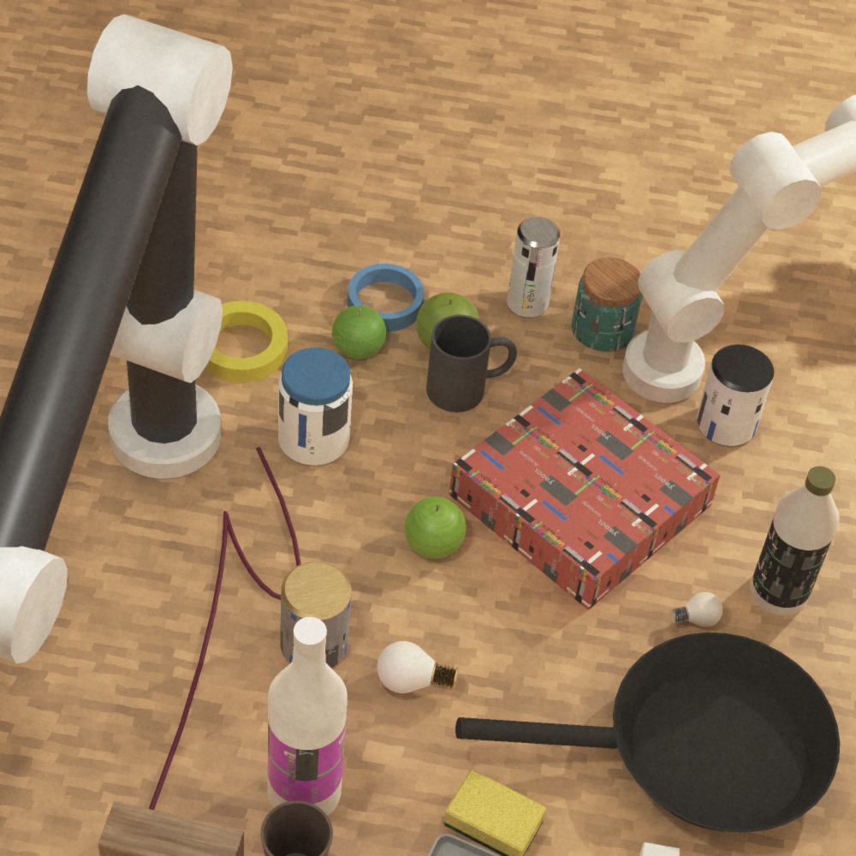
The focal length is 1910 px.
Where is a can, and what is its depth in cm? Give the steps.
Position in the image: (319, 601)
Edges: (281, 612), (349, 616)
Size in pixels = √((349 - 281)² + (616 - 612)²) = 68 px
True size ≈ 7.2 cm
Distance from the camera = focal length × true size / size in pixels = 1910 × 7.2 / 68 = 202.2 cm
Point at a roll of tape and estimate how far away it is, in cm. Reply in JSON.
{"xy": [394, 277], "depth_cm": 242.8}
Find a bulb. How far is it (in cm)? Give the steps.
Position in the image: (698, 610)
Edges: (670, 609), (722, 609)
Size in pixels = 722 - 670 = 52 px
True size ≈ 5.6 cm
Distance from the camera = focal length × true size / size in pixels = 1910 × 5.6 / 52 = 205.7 cm
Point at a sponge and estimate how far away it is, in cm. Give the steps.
Position in the image: (494, 815)
Edges: (455, 795), (534, 836)
Size in pixels = √((534 - 455)² + (836 - 795)²) = 89 px
True size ≈ 9.0 cm
Distance from the camera = focal length × true size / size in pixels = 1910 × 9.0 / 89 = 193.1 cm
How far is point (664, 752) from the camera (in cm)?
202.4
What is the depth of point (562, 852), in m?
1.948
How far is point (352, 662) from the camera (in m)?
2.073
